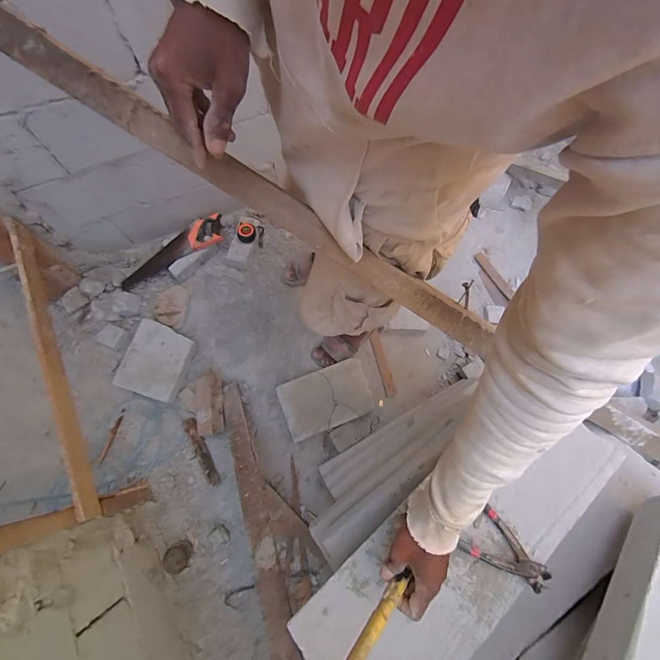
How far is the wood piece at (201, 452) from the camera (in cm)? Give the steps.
Opposite edges: (187, 418), (216, 485)
Physical size: about 25.0 cm
Size in pixels = sqrt((216 - 187)^2 + (485 - 418)^2) = 73 px
Focal length: about 350 px
Depth = focal length * physical size / size in pixels = 350 * 25.0 / 73 = 119.9 cm
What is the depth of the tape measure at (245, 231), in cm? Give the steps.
Opposite edges: (246, 222), (246, 243)
Physical size: about 8.5 cm
Size in pixels = 243 - 222 = 21 px
Depth = focal length * physical size / size in pixels = 350 * 8.5 / 21 = 141.7 cm
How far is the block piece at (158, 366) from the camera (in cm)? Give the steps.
Opposite edges: (169, 327), (140, 395)
Physical size: about 25.9 cm
Size in pixels = sqrt((169 - 140)^2 + (395 - 327)^2) = 74 px
Depth = focal length * physical size / size in pixels = 350 * 25.9 / 74 = 122.5 cm
